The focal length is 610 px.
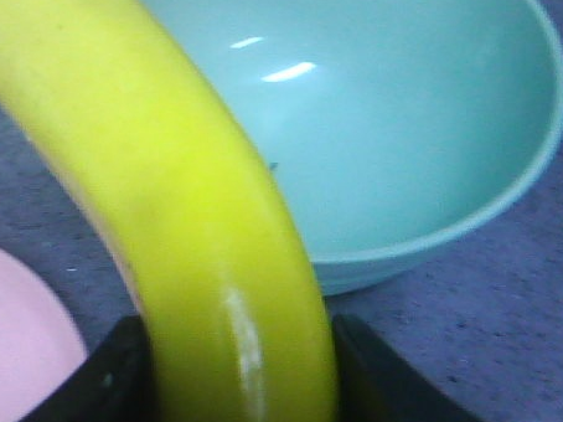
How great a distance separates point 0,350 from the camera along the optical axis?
23.5 cm

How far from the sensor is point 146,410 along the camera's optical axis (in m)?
0.099

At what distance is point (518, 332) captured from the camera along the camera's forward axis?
0.282m

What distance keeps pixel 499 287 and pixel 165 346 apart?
0.232 m

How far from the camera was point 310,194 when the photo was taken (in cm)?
29.4

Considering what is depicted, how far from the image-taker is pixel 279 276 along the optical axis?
0.096 metres

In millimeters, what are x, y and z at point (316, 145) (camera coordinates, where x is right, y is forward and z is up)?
(18, 311, 33)

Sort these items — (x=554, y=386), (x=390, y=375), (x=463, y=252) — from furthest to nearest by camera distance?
(x=463, y=252)
(x=554, y=386)
(x=390, y=375)

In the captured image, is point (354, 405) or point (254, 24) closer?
point (354, 405)

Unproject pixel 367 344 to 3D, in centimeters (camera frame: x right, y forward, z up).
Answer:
(1.4, 10.2, -2.2)

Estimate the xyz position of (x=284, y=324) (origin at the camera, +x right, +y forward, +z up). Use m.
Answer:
(0.000, 0.094, -0.017)

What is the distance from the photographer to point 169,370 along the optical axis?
0.093 metres

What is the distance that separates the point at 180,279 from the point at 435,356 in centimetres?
20.0

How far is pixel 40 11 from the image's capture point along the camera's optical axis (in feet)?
0.370

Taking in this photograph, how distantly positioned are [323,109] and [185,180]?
230 mm

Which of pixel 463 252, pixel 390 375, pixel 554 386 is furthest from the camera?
pixel 463 252

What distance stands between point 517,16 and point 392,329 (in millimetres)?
139

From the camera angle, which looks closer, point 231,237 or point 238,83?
point 231,237

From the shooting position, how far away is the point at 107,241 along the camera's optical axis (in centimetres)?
10.5

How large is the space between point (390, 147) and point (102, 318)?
15.8 cm

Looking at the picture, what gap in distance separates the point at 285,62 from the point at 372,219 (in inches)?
3.95

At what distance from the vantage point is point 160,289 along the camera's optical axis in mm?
96

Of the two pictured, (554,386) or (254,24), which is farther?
(254,24)
